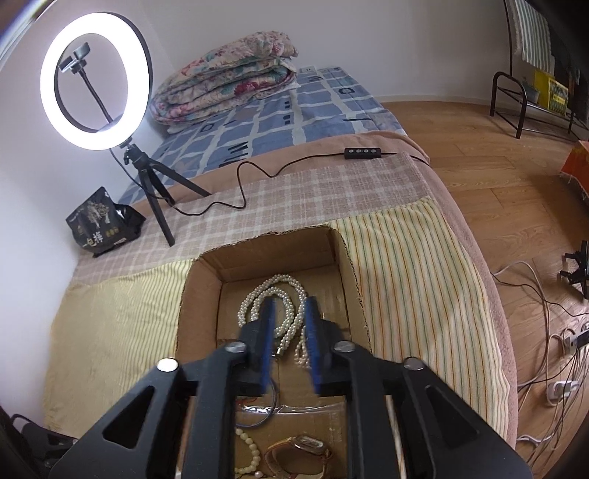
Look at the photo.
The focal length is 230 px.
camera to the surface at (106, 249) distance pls 44.3 cm.
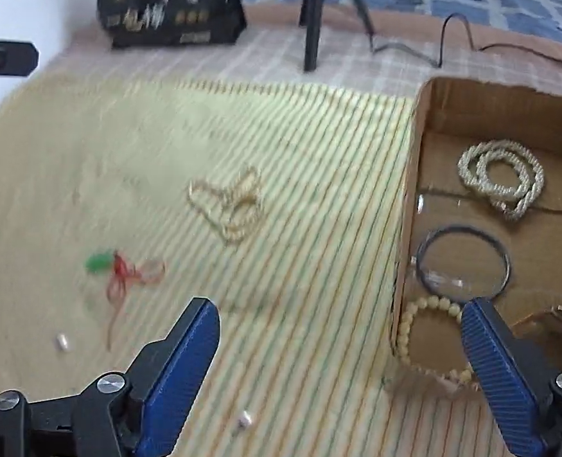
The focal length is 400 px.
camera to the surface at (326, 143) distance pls 35.7 cm.
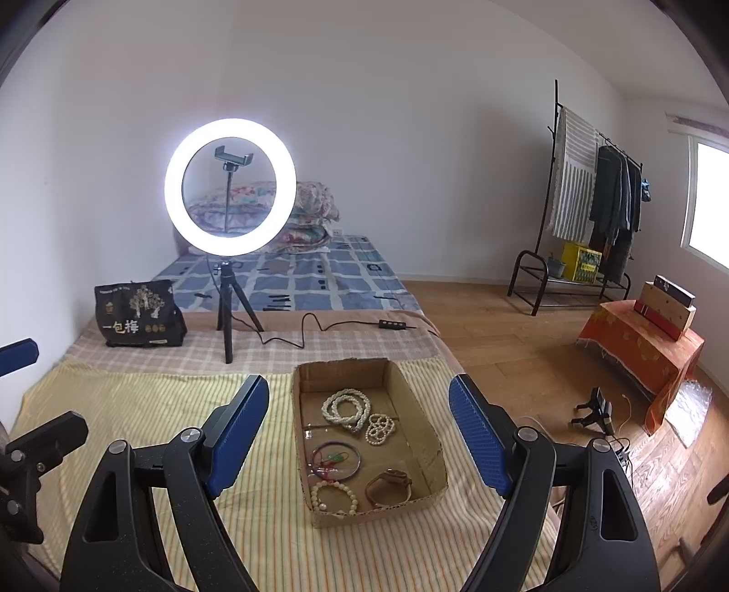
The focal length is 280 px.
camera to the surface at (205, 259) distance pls 110.3 cm.
